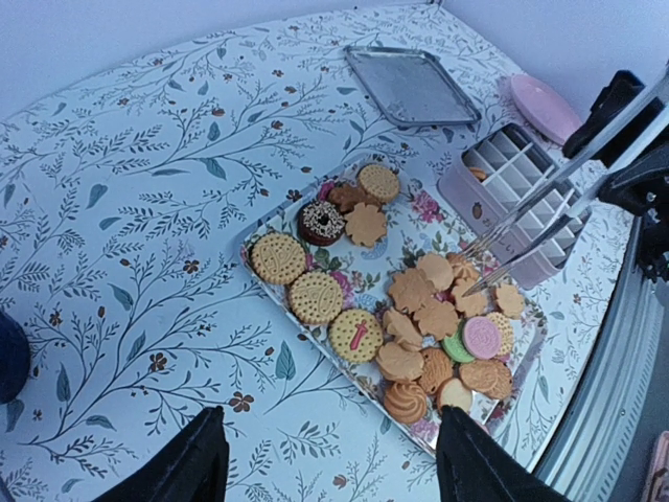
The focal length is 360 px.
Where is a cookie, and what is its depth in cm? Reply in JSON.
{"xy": [277, 255], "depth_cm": 31.3}
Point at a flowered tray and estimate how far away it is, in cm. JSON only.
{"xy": [363, 271], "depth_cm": 34.0}
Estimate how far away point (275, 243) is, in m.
0.32
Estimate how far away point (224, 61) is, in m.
0.44
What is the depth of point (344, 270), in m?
0.34
